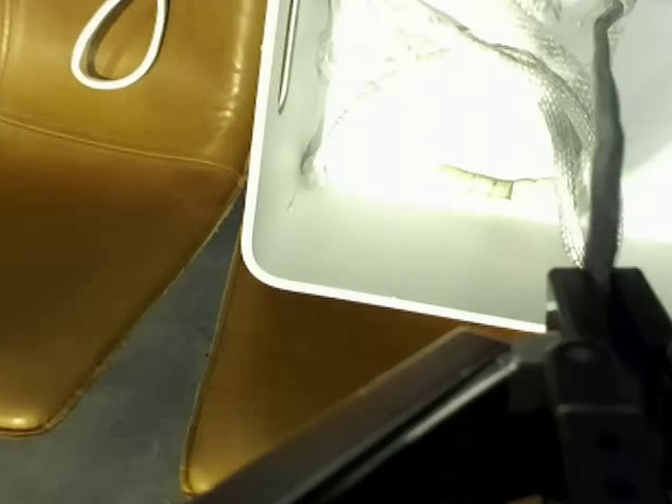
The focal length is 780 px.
Query: What's the z-distance of the spot at (x=13, y=251) from the camera (mm)? Number only.
Result: 546
Query: Report the depth value at the spot at (x=482, y=144). [mm] Number only.
Result: 590
Query: Find the distance between the spot at (x=551, y=375) and the camera. [mm] Number only.
Result: 116
Query: How far off is the spot at (x=55, y=3) from whoever took this picture (mm)? Number only.
Result: 615
Query: Checking: how far is the spot at (x=416, y=34) from the spot at (x=551, y=375) (mm)? Number only.
Result: 477
Query: How far into the scene is the spot at (x=416, y=34), counting from the camera (mm)? Number only.
Result: 559
Query: What's the depth to the spot at (x=336, y=2) (mm)? Number only.
Result: 540
